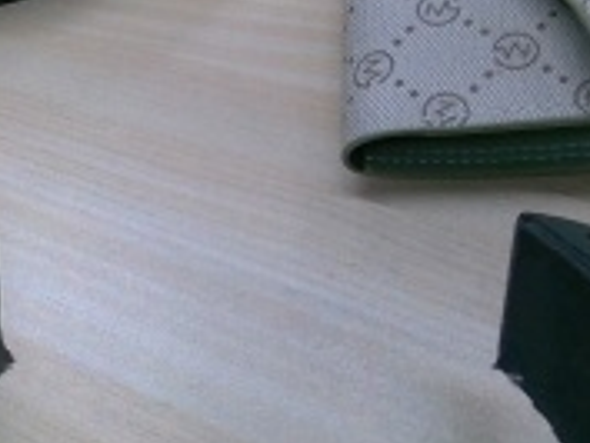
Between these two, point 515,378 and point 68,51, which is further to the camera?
point 68,51

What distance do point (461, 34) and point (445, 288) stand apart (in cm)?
5.0

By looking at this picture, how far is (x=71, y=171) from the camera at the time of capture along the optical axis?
17.0cm

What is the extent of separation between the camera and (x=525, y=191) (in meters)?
0.156

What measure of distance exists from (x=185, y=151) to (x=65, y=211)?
0.031m

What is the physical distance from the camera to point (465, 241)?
0.152 metres

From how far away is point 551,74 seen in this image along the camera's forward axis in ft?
0.472

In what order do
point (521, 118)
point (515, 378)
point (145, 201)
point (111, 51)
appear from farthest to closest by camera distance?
point (111, 51), point (145, 201), point (521, 118), point (515, 378)

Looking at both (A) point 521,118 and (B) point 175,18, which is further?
(B) point 175,18

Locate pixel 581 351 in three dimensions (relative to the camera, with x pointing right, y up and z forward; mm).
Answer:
(32, -15, 88)

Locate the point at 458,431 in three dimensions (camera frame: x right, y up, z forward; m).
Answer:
(0.028, -0.037, 0.135)

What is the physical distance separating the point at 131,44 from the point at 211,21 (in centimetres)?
2.2

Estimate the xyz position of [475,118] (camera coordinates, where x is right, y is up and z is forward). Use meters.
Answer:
(0.033, 0.020, 0.143)

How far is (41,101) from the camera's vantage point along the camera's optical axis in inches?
7.12

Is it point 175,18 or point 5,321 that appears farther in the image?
point 175,18

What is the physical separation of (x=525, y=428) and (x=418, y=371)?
0.020 m

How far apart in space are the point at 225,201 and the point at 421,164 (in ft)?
0.139

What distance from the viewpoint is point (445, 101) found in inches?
5.70

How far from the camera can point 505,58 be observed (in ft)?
0.480

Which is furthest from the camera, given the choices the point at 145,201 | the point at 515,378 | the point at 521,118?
the point at 145,201

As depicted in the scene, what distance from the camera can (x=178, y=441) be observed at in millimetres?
138

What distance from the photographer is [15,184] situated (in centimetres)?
16.9

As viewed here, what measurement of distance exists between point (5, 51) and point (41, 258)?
0.068m
